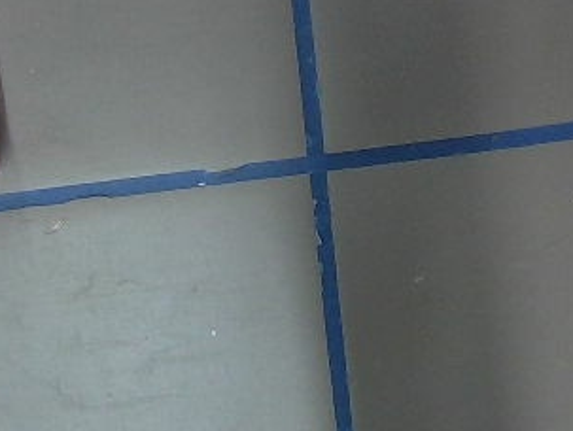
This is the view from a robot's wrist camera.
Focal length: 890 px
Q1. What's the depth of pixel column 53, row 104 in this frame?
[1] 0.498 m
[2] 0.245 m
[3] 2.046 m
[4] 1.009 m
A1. [1]

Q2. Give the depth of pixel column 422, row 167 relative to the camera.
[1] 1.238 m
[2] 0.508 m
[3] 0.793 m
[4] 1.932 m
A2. [2]

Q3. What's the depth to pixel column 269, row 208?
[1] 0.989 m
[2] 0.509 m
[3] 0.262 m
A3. [2]

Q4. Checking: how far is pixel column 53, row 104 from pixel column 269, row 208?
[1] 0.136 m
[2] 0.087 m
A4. [1]

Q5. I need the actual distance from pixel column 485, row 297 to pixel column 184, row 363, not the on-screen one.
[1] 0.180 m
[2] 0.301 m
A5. [1]

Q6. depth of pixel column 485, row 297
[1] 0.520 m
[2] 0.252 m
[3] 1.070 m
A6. [1]

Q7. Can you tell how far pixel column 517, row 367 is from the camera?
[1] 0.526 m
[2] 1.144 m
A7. [1]

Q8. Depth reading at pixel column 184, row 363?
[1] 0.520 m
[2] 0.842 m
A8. [1]

